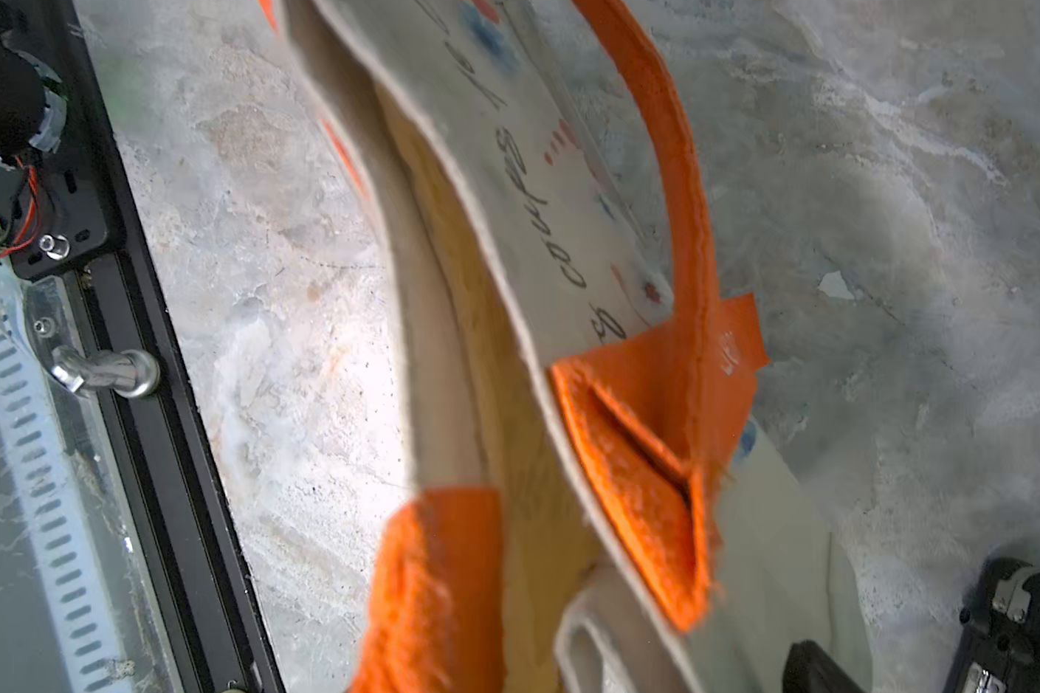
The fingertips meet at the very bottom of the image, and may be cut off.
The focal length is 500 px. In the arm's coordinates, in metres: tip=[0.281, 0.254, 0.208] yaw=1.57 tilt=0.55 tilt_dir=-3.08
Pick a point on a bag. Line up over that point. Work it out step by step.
Bag: at (607, 530)
Going straight down, the gripper lands at: (601, 515)
Gap right in the image ≈ 0.003 m
Gap up in the image ≈ 0.029 m, after correcting for the viewing angle (in raw pixels, the point is below the landing spot)
Image right, in the arm's axes = (cos(yaw), sin(yaw)) = (cos(1.57), sin(1.57)) = (0.001, 1.000)
Image up, in the arm's axes = (-sin(yaw), cos(yaw)) = (-1.000, 0.001)
Move = gap right · image right + gap up · image up = 0.003 · (0.001, 1.000) + 0.029 · (-1.000, 0.001) = (-0.029, 0.003) m
Goal = tip + move = (0.281, 0.254) + (-0.029, 0.003) = (0.252, 0.257) m
Length of the move = √((-0.029)² + 0.003²) = 0.029 m
Lined up to begin with (within 0.02 m)? 0.029 ≥ 0.02, so no
